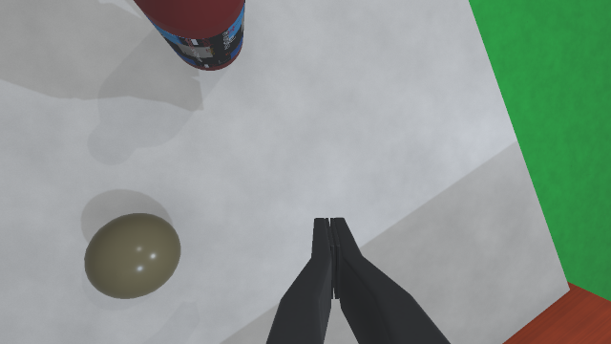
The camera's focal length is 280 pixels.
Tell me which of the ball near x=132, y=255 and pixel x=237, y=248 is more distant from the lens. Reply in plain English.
Pixel x=237, y=248 lies farther out.
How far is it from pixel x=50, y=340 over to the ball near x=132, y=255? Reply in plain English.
They're about 6.0in apart.
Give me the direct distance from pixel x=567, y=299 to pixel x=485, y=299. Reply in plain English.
About 5.3in.
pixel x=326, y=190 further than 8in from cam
Yes
